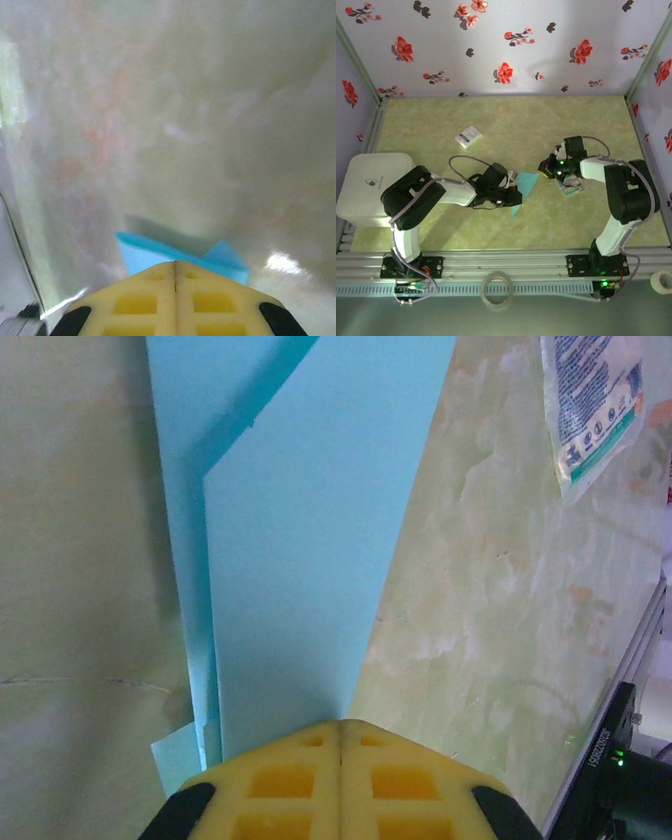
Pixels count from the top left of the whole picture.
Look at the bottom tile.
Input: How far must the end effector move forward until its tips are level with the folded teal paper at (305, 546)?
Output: 0.6 cm
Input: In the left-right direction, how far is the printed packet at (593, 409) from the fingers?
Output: right: 11.0 cm
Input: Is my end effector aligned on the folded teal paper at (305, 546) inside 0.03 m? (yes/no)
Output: no
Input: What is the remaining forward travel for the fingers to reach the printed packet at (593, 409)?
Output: 12.9 cm
